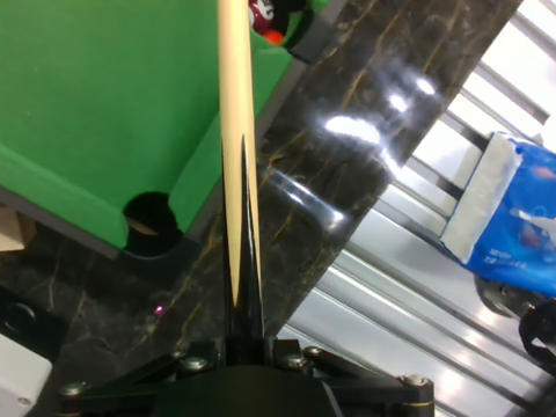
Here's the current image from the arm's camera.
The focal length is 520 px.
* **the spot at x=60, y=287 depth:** 38 centimetres
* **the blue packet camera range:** 35 centimetres
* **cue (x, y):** x=235, y=138
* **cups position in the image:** Not in view
